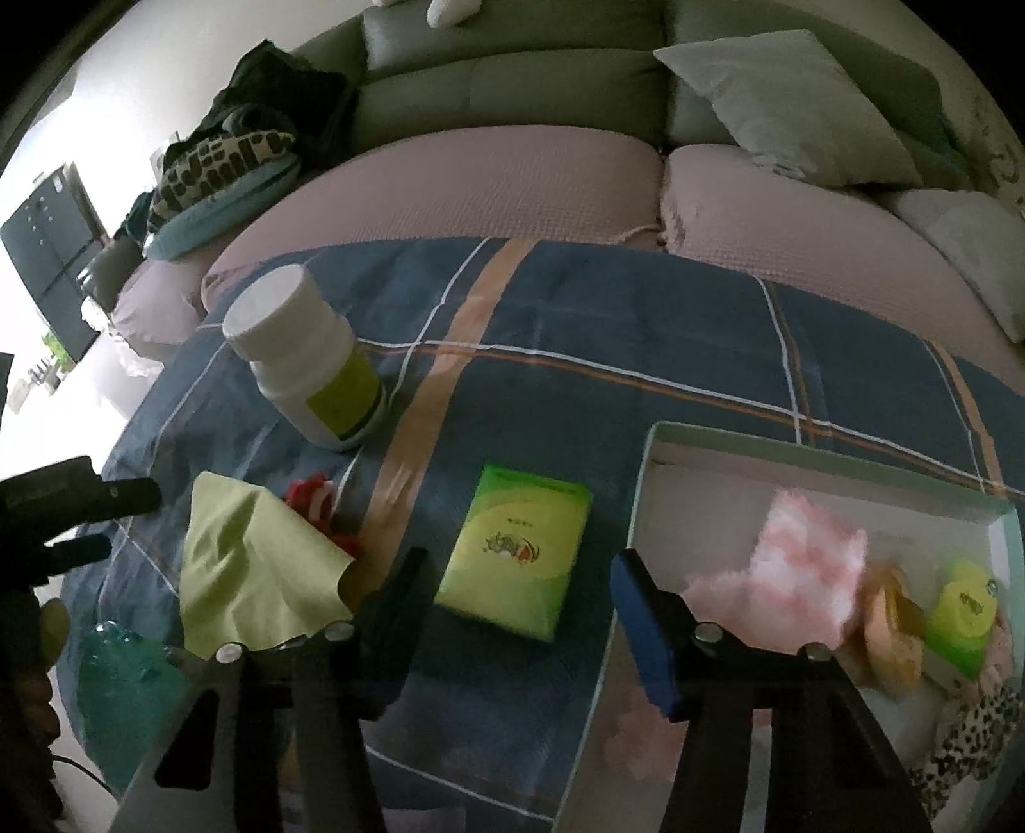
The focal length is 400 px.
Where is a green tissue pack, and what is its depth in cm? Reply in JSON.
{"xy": [513, 558], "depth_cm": 14.6}
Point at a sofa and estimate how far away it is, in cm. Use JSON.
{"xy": [513, 167], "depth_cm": 43.3}
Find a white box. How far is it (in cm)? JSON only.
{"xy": [827, 462], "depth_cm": 14.9}
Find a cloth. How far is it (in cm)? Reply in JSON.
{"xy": [250, 564], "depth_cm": 17.6}
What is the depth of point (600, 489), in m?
0.177
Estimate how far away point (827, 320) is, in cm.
22.7
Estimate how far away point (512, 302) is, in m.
0.253
